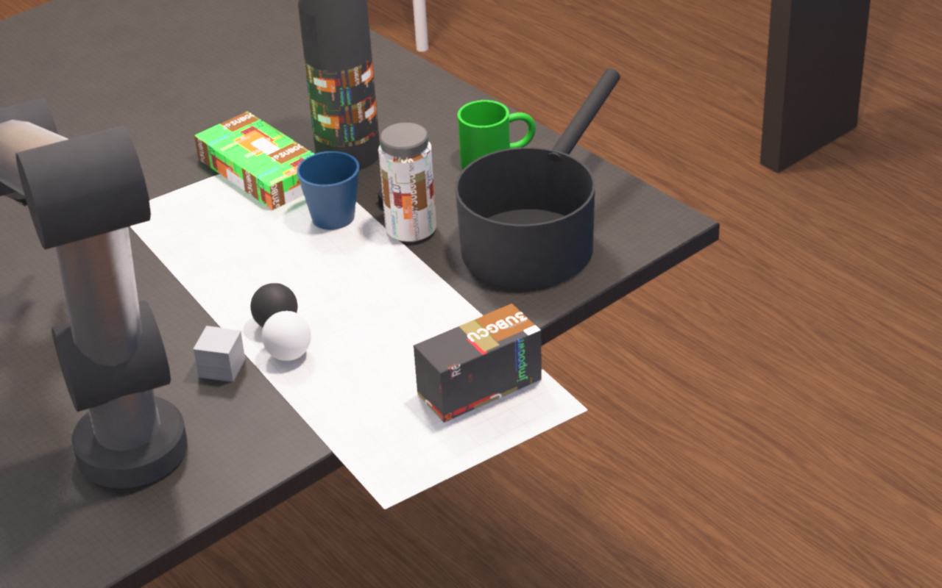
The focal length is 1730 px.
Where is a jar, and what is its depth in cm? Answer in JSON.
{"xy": [407, 181], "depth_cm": 211.4}
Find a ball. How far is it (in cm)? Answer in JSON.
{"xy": [271, 302], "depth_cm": 201.0}
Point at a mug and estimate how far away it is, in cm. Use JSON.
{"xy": [488, 129], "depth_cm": 224.3}
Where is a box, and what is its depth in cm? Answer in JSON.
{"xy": [477, 362], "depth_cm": 188.4}
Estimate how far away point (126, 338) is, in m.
1.741
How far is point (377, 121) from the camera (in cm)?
231.8
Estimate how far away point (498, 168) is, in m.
2.174
